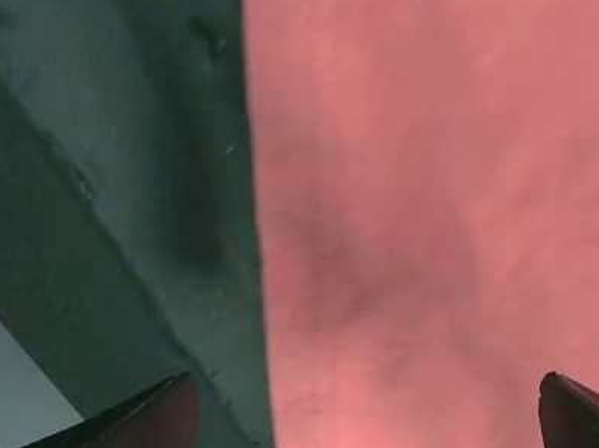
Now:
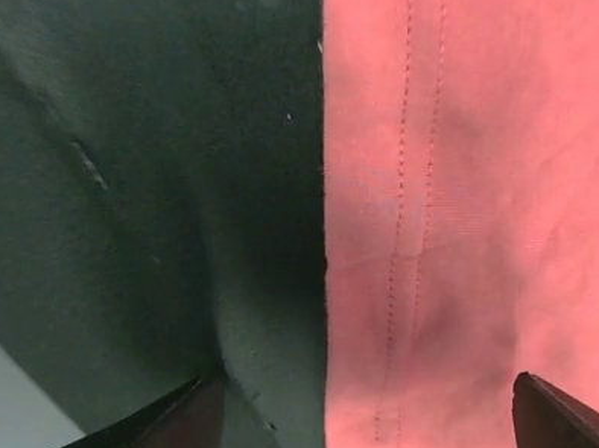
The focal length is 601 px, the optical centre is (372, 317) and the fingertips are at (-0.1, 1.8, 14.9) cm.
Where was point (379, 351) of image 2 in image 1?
[309, 334]
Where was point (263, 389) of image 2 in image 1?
[221, 367]
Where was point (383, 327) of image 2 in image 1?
[311, 313]
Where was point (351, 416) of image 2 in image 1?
[292, 391]
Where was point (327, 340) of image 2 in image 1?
[265, 324]
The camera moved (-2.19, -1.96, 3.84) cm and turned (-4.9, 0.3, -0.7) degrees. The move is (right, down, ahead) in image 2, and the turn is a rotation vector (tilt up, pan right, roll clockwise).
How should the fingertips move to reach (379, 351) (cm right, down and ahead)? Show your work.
Match in image 1: (309, 334)
Lens distortion: small
Corrected for the turn = (309, 334) rotated by (4.9, -0.3, 0.7) degrees = (306, 282)
Parallax in x = 306 - 379 = -73 px
Pixels from centre = 306 - 372 = -66 px
Depth = (focal length × move right - pixels from centre × move ahead) / parallax = (601 × (-2.19) - (-66) × 3.84) / (-73) = (-1316.19 - (-253.44)) / (-73) = -1062.75 / (-73) = 14.6 cm
Right of the camera = (x - centre x) × depth / focal length = (379 - 372) × 14.6 / 601 = 0.2 cm
Down from the camera = (y - centre y) × depth / focal length = (351 - 317) × 14.6 / 601 = 0.8 cm
Offset = (right, down, depth) - fingertips = (0.2, 0.8, 14.6) - (-0.1, 1.8, 14.9) = (0.3, -1.0, -0.3) cm
If I closed now, would that point be between the fingertips? maybe
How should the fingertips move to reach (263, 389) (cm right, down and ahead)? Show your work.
Match in image 1: (221, 367)
Lens distortion: small
Corrected for the turn = (221, 367) rotated by (4.9, -0.3, 0.7) degrees = (218, 314)
Parallax in y = 314 - 389 = -75 px
Pixels from centre = 314 - 317 = -3 px
Depth = (focal length × move down - pixels from centre × move ahead) / parallax = (601 × (-1.96) - (-3) × 3.84) / (-75) = (-1177.96 - (-11.52)) / (-75) = -1166.44 / (-75) = 15.6 cm
Right of the camera = (x - centre x) × depth / focal length = (263 - 372) × 15.6 / 601 = -2.8 cm
Down from the camera = (y - centre y) × depth / focal length = (389 - 317) × 15.6 / 601 = 1.9 cm
Offset = (right, down, depth) - fingertips = (-2.8, 1.9, 15.6) - (-0.1, 1.8, 14.9) = (-2.7, 0.1, 0.7) cm
If I closed now, would that point be between the fingertips? maybe
